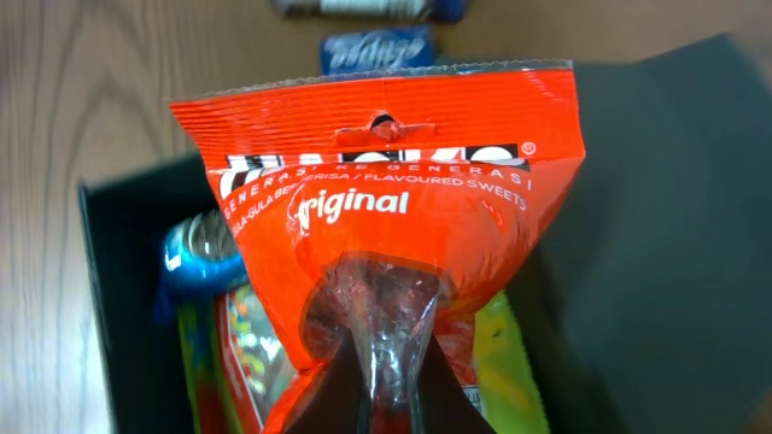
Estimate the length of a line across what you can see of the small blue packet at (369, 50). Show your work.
Real size ≈ 7.7 cm
Endpoints: (320, 55), (433, 45)
Size in pixels = √((433 − 320)² + (55 − 45)²) = 113 px
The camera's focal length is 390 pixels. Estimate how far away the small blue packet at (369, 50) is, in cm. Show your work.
Depth = focal length × real size / size in pixels = 390 × 7.7 / 113 = 26.6 cm
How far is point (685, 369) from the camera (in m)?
0.18
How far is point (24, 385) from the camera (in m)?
0.23
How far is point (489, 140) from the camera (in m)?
0.10
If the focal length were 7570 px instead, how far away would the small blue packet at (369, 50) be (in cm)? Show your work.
Depth = focal length × real size / size in pixels = 7570 × 7.7 / 113 = 515.8 cm
